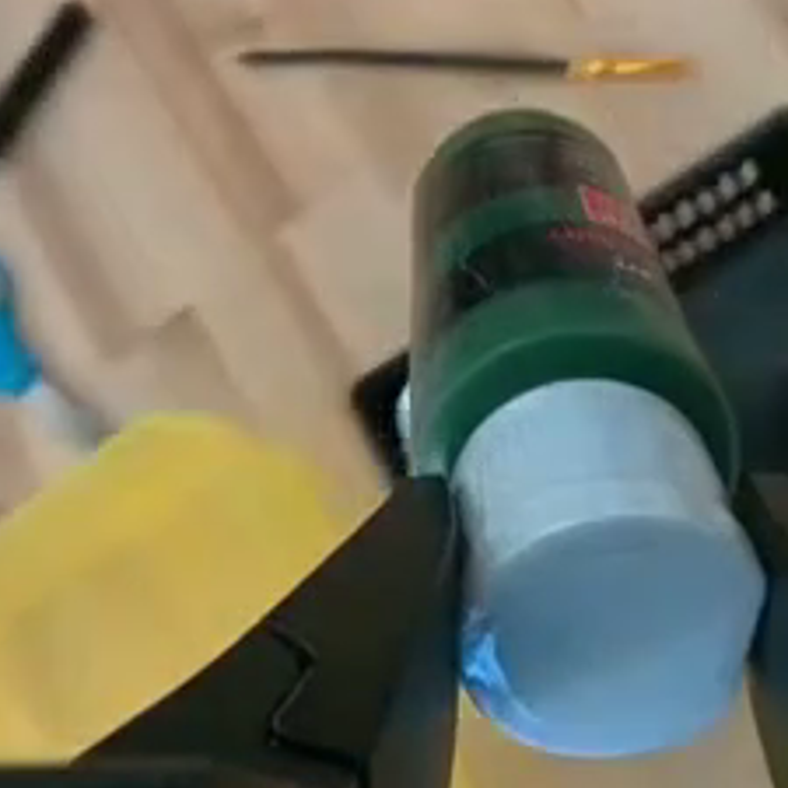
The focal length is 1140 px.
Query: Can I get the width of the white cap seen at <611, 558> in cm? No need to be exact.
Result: 2 cm
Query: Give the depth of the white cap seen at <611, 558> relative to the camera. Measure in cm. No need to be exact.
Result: 9 cm
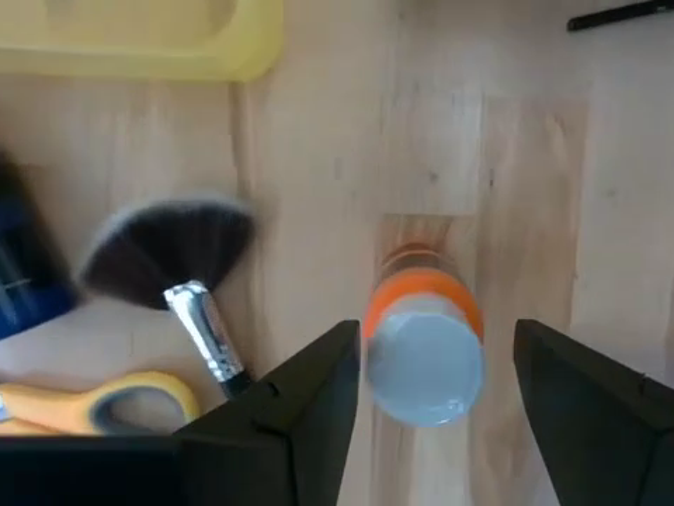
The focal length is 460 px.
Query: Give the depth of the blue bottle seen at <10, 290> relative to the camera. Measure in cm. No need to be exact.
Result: 17 cm
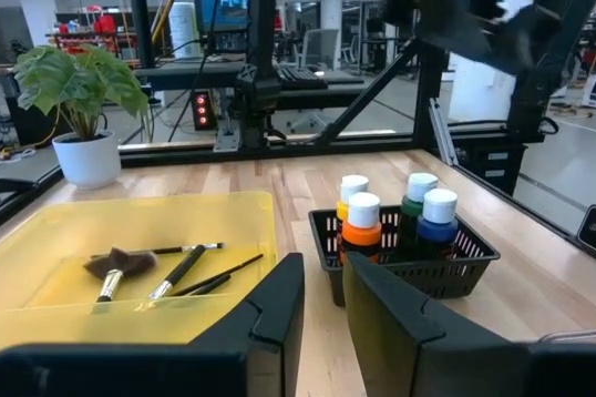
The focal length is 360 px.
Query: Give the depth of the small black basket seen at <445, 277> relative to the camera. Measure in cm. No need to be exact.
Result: 32 cm
